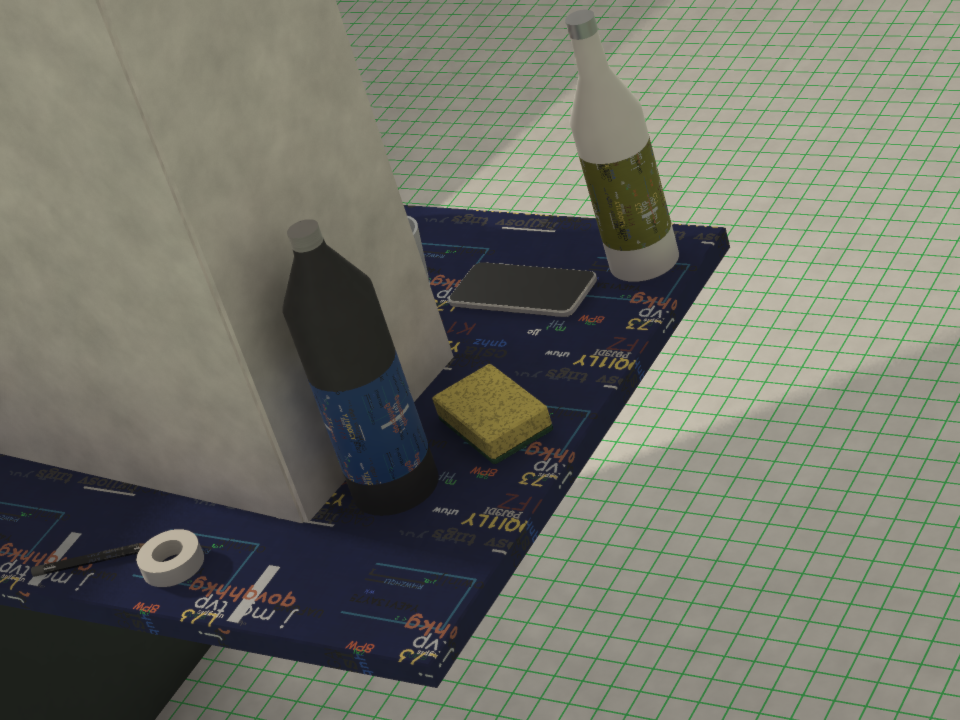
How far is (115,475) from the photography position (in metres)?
2.488

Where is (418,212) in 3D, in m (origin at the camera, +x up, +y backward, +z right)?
(0.171, -2.767, -0.071)

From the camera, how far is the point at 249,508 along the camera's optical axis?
2.387m

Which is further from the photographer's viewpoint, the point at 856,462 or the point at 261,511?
the point at 856,462

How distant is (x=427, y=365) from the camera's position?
2478 millimetres

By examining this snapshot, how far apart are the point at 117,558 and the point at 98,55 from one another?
56.2 centimetres

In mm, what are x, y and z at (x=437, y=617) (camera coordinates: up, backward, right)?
(-235, -2187, -39)

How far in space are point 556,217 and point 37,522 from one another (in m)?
0.668

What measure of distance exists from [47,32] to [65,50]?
0.022 m

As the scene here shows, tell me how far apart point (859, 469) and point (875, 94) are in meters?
1.027

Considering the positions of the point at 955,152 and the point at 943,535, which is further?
the point at 955,152

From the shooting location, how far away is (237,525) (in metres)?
2.377

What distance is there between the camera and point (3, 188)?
7.445ft

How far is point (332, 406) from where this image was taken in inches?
88.84

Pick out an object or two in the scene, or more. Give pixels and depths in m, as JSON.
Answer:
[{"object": "phone", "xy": [523, 289], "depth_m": 2.567}, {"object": "bottle", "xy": [356, 377], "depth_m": 2.231}]

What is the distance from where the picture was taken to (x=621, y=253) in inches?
99.29

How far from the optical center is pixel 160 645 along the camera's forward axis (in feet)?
11.064

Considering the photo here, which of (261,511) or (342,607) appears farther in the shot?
(261,511)
